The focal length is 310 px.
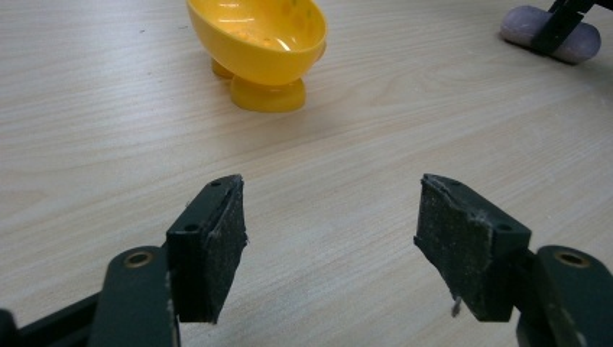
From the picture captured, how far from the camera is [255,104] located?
216 millimetres

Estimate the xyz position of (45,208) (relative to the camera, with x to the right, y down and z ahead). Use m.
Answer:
(-0.127, 0.017, 0.151)

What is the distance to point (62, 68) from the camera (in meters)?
0.244

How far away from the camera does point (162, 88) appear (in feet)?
0.764

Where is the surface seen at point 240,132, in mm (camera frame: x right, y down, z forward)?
(-43, -27, 206)

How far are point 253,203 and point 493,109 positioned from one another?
0.216 metres

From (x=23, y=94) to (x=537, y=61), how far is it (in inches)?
18.55

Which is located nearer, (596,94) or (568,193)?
(568,193)

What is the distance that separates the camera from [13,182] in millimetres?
160

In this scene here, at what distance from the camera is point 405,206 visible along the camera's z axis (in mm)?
176

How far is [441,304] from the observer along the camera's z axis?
139mm

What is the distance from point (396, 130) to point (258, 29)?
0.404ft

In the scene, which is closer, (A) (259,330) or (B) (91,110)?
(A) (259,330)

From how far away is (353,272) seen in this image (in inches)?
5.74

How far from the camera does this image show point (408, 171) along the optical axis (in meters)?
0.197

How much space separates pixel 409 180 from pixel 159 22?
29.6 centimetres

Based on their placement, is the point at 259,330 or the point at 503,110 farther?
the point at 503,110

